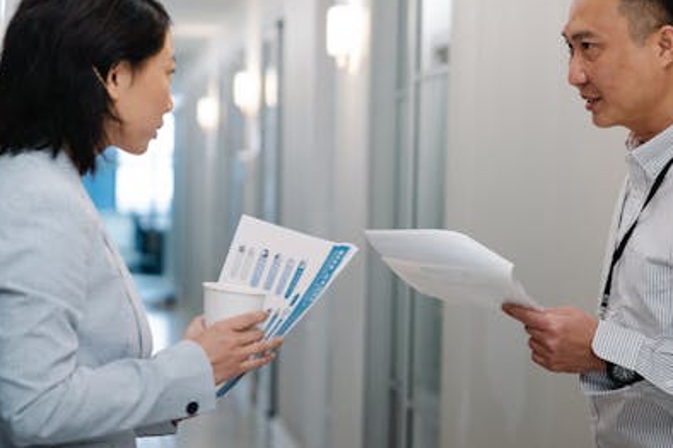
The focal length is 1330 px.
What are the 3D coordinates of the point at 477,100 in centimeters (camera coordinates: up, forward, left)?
(37, 399, -43)

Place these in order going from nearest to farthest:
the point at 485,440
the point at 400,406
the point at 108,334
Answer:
1. the point at 108,334
2. the point at 485,440
3. the point at 400,406

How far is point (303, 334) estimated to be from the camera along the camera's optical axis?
26.3 ft

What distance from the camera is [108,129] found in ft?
6.12

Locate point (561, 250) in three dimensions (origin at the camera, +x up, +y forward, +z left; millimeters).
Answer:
(-65, 3214, -547)

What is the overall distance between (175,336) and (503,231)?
966 centimetres

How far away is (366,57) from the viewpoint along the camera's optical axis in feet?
19.4

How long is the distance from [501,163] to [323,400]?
3.85 metres

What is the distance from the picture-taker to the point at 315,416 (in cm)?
745

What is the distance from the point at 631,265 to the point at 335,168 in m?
4.79

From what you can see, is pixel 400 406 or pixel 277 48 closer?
pixel 400 406

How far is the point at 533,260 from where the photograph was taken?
346cm

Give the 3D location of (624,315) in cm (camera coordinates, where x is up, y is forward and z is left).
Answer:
(-15, 213, -47)

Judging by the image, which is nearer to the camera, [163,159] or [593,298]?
[593,298]

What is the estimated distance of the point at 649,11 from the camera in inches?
85.1

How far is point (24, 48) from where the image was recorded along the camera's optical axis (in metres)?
1.82

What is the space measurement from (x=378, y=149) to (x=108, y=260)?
4011mm

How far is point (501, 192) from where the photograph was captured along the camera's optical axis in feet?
12.3

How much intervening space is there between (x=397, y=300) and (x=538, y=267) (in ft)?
7.49

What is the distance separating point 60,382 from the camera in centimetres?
167

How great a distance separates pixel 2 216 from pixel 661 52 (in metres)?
1.09

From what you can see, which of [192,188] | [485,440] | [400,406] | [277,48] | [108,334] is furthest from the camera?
[192,188]

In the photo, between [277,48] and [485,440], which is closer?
[485,440]
